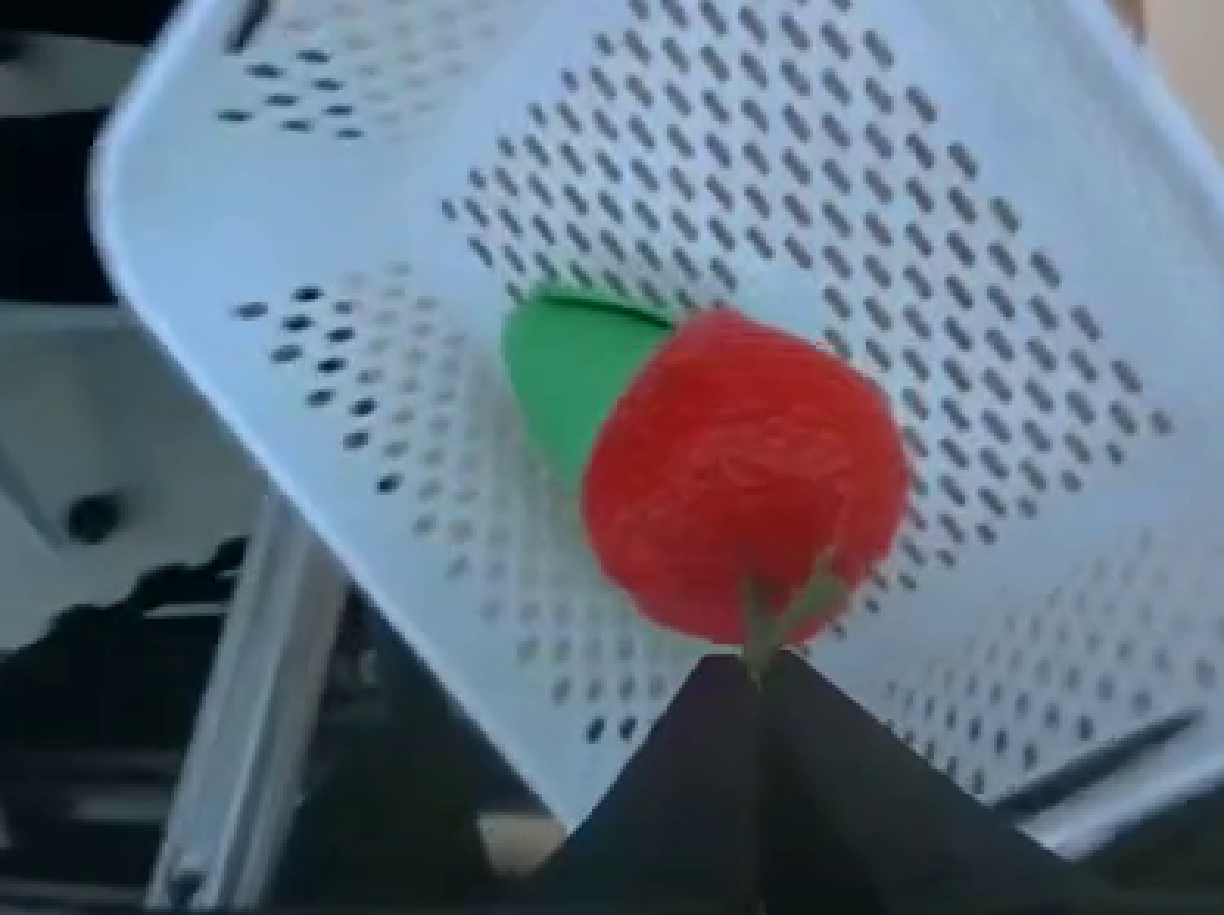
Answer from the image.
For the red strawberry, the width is four centimetres.
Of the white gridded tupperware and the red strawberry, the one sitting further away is the white gridded tupperware.
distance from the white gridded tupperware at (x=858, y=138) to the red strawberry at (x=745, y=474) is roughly thirteen centimetres
